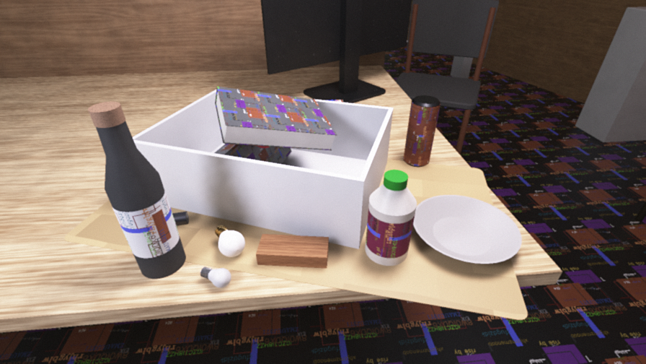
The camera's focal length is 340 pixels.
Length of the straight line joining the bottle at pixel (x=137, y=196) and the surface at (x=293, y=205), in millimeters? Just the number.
201

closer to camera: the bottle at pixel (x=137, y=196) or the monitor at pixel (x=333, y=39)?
bottle

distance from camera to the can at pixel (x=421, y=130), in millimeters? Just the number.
644

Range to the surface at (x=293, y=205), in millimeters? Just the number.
495

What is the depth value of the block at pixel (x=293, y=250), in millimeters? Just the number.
470

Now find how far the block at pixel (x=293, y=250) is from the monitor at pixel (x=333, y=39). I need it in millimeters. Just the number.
689

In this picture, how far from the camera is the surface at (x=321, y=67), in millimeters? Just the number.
1308

